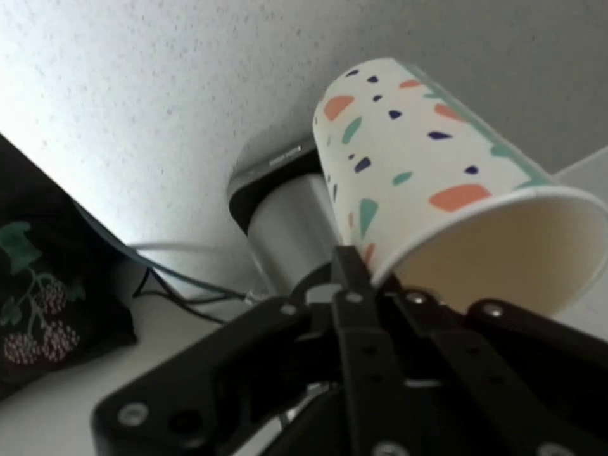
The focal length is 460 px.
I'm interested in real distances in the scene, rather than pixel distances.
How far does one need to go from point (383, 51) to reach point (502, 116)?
0.190 metres

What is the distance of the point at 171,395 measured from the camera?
0.088 m

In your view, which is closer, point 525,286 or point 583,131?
point 525,286

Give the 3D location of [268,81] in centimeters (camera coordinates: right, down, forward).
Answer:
(-3.7, -15.4, 48.6)

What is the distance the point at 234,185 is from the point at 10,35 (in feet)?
0.851

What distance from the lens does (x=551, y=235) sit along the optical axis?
0.182 metres

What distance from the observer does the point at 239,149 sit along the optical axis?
1.728 feet

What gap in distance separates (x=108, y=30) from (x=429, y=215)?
15.58 inches

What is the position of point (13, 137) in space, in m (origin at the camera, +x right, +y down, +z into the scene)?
(-0.296, -0.093, 0.454)

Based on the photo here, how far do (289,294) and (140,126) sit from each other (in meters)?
0.238

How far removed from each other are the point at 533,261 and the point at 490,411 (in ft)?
0.417

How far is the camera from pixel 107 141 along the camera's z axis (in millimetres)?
482

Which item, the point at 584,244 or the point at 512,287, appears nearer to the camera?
the point at 584,244

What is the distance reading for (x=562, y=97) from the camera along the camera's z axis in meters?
0.595

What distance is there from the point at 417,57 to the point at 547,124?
0.219 m

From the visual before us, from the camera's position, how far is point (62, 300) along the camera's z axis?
813 mm

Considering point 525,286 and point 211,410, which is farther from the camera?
point 525,286

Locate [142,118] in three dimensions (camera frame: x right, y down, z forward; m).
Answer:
(-0.170, -0.114, 0.476)

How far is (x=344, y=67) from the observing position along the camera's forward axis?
49.9cm

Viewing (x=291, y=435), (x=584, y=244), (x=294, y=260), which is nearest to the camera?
(x=291, y=435)

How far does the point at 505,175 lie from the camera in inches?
5.50

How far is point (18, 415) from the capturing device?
2.707ft

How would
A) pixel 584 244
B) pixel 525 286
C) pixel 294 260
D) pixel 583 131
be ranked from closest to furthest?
pixel 584 244 → pixel 525 286 → pixel 294 260 → pixel 583 131
